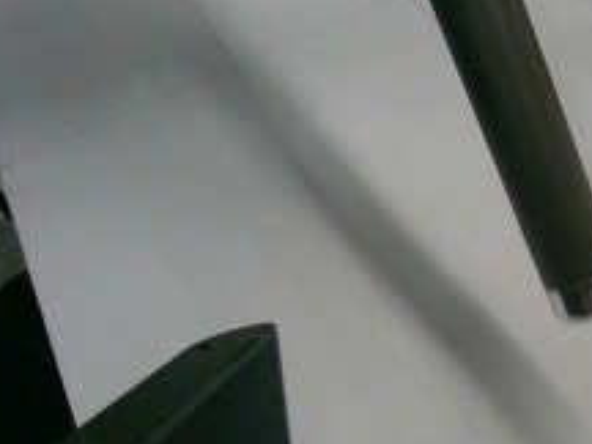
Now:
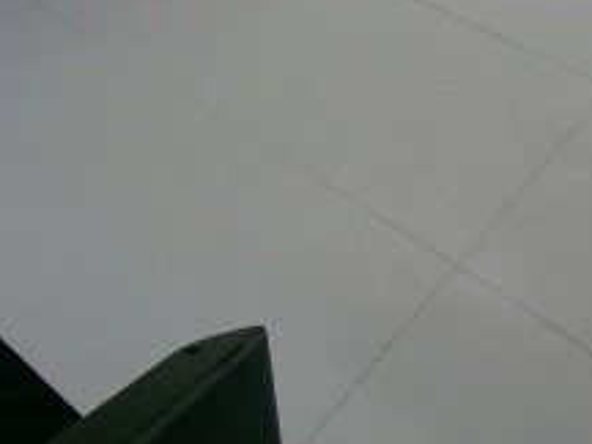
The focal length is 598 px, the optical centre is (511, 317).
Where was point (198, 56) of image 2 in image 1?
[421, 259]
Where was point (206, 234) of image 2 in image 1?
out of view
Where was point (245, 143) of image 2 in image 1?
[445, 404]
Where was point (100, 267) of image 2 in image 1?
out of view
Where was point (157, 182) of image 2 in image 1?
[336, 417]
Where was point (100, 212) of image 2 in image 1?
hidden
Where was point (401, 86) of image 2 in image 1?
out of view
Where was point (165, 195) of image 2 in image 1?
[340, 441]
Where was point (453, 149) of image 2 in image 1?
out of view
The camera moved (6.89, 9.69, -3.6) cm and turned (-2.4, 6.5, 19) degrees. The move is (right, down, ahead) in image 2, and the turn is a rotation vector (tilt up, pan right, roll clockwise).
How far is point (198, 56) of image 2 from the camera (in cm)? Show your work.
In image 1: (421, 259)
Lens distortion: small
With the camera's turn undone = (421, 259) rotated by (2.4, -6.5, -19) degrees = (332, 277)
Disparity in y = 277 - 56 = 221 px
Pixels from centre = 277 - 317 = -40 px
Depth = (focal length * move down - pixels from centre * move ahead) / disparity = (598 * 9.69 - (-40) * (-3.6)) / 221 = (5794.62 - 144) / 221 = 5650.62 / 221 = 25.6 cm
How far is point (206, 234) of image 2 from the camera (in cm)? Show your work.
In image 1: out of view, so can't triangulate
Depth by eye ~ 21.4 cm
